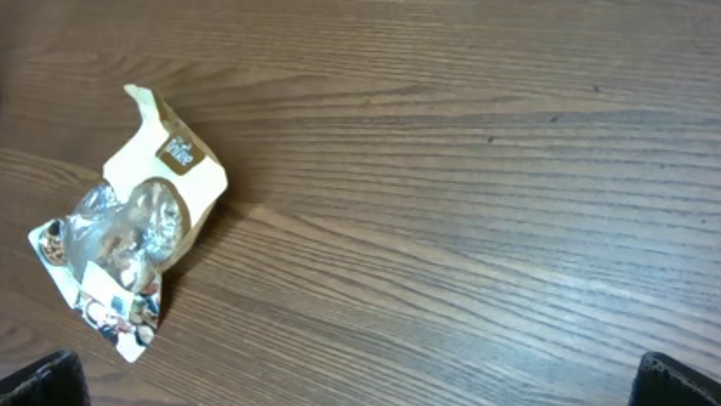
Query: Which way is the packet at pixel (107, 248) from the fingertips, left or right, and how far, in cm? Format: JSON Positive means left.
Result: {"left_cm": 20.8}
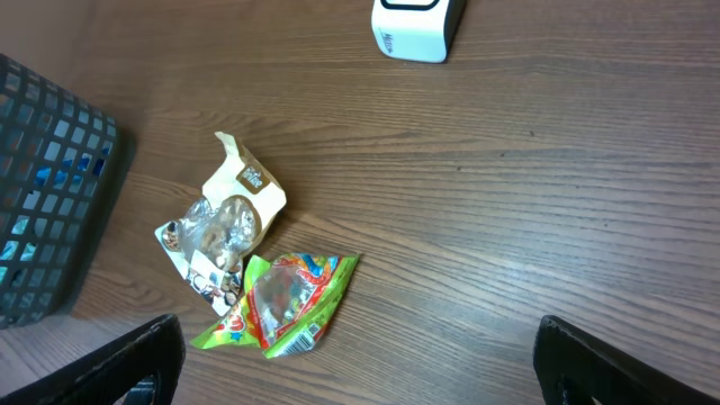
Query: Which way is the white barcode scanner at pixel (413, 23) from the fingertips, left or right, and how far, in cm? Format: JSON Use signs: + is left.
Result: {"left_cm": -5.9}
